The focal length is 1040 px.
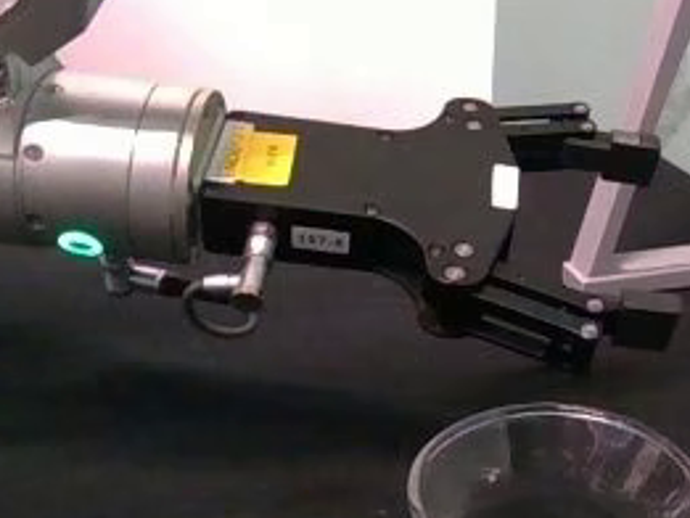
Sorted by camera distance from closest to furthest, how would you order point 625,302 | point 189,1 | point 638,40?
point 625,302 → point 638,40 → point 189,1

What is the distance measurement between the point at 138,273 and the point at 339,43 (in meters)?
0.724

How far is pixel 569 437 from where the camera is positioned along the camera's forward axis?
0.570 ft

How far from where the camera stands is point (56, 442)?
43.2cm

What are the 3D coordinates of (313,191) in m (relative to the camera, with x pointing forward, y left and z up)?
(0.323, 0.009, 0.021)

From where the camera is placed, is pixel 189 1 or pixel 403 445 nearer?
pixel 403 445

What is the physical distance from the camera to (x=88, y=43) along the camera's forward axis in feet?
3.402

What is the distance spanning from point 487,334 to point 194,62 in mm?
800

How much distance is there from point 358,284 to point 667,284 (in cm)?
16.7

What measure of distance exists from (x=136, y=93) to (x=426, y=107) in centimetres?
79.7

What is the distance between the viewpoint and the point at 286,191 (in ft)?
1.059

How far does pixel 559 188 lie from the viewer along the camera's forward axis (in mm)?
704

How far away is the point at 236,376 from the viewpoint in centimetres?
47.3

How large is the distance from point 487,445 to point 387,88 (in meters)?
0.937

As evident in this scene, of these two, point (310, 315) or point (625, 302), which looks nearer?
point (625, 302)

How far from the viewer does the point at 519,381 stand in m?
0.463

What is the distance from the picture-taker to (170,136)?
0.320 m

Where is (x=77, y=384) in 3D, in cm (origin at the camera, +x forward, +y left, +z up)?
(47.2, 11.3, -5.4)

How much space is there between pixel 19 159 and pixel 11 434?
0.513ft

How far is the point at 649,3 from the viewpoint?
2.502 ft

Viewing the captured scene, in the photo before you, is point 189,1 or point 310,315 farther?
point 189,1

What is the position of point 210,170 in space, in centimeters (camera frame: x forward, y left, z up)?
(32.8, 4.0, 2.7)

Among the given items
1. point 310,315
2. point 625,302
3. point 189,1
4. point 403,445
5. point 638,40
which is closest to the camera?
point 625,302
